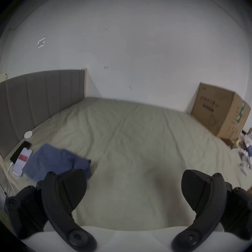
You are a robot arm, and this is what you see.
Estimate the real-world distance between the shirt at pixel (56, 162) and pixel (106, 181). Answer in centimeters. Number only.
20
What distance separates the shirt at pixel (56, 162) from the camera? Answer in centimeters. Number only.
27
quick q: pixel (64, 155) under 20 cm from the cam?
No.
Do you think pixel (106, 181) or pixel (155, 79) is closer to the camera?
pixel (106, 181)
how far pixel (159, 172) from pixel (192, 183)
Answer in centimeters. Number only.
28
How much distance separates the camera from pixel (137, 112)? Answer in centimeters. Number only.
81
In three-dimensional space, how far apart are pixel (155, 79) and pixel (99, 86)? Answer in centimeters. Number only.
70
